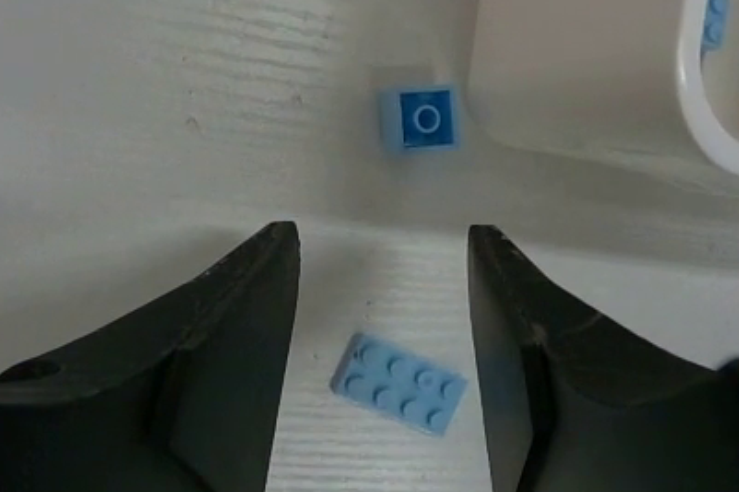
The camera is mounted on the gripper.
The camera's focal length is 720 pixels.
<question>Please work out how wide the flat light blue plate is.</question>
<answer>I'd estimate 0.016 meters.</answer>
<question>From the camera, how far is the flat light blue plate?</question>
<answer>I'd estimate 0.177 meters.</answer>
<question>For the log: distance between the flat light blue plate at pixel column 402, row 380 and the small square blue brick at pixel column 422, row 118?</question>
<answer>I'd say 0.064 meters.</answer>
